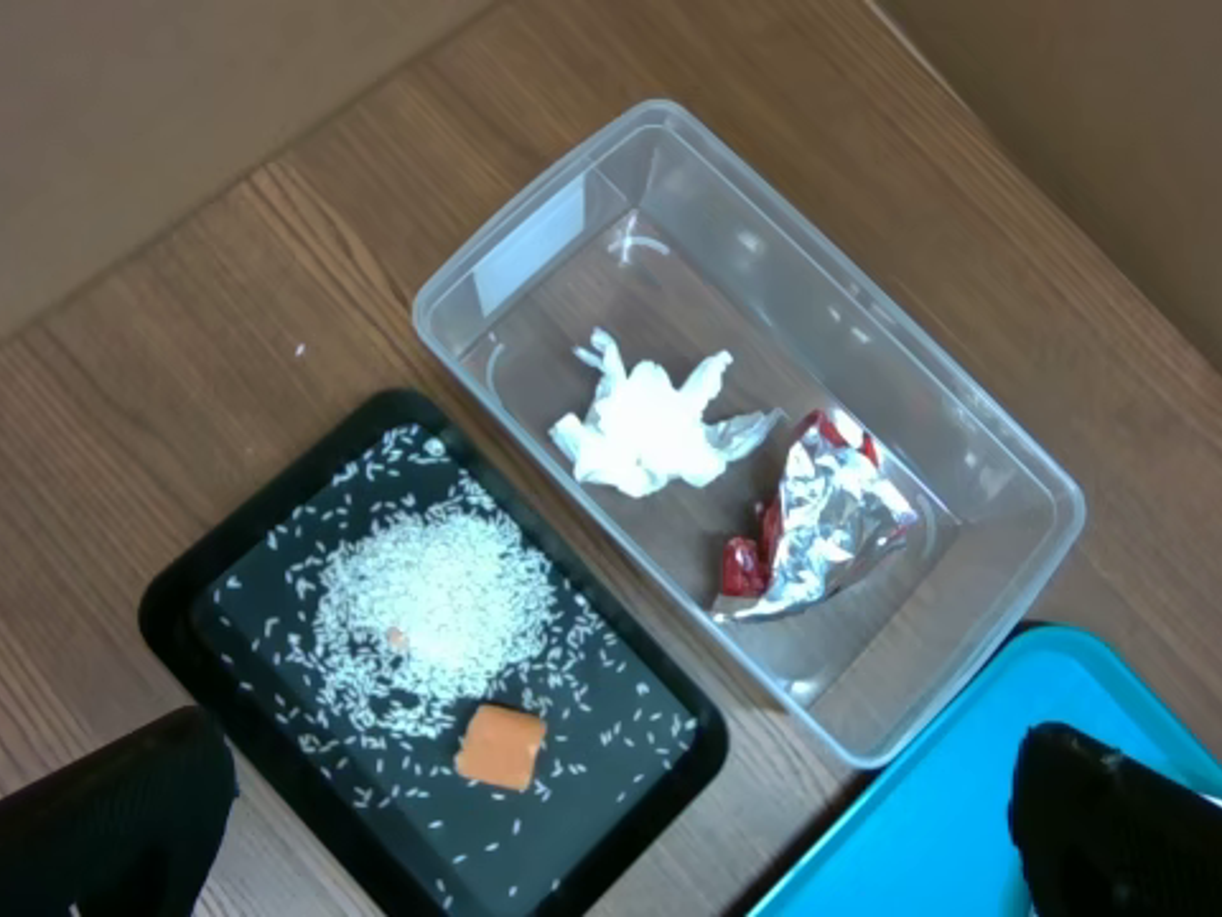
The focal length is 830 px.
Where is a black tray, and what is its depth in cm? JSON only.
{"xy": [217, 638], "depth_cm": 44.8}
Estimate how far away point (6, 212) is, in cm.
39.9
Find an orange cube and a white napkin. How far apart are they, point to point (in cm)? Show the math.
Orange cube: at (497, 745), depth ≈ 43.2 cm
White napkin: at (660, 429), depth ≈ 45.8 cm
Difference across the image ≈ 18.7 cm
Depth difference = 45.8 - 43.2 = 2.6 cm
Straight-line distance = sqrt(difference across the image^2 + depth difference^2) = sqrt(18.7^2 + 2.6^2) = 18.9 cm
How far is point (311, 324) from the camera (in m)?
0.49
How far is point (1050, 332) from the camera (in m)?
0.54
